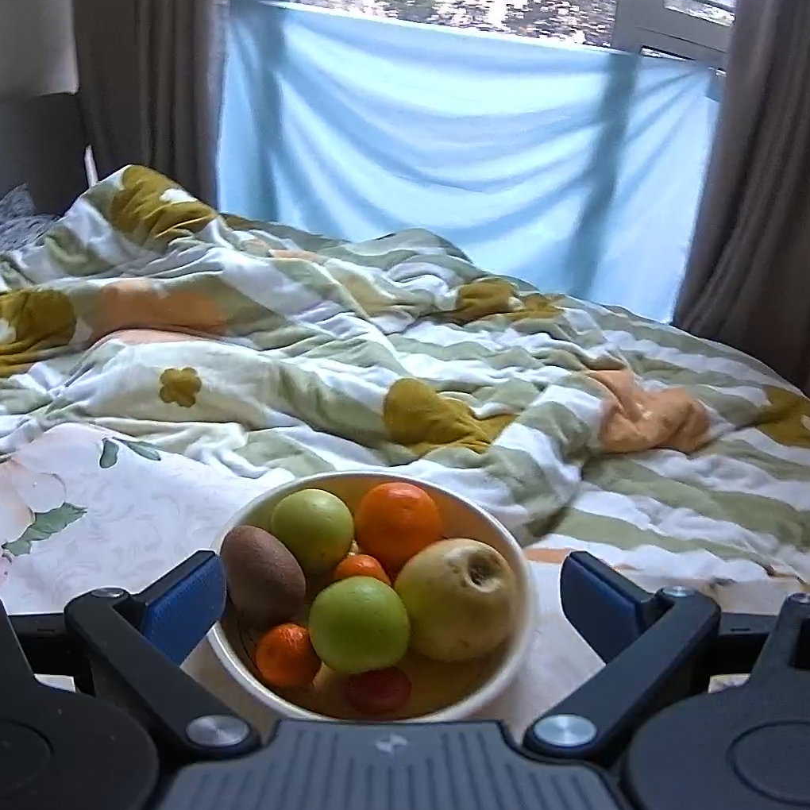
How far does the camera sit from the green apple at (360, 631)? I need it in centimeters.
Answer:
It's 27.9 cm away.
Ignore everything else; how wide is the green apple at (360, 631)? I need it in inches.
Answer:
The green apple at (360, 631): about 1.9 in.
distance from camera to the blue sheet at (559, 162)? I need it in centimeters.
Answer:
133.1 cm.
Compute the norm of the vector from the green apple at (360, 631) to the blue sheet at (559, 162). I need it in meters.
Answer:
Just about 1.359 m.
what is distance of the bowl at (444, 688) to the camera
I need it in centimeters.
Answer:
Depth: 30.2 cm.
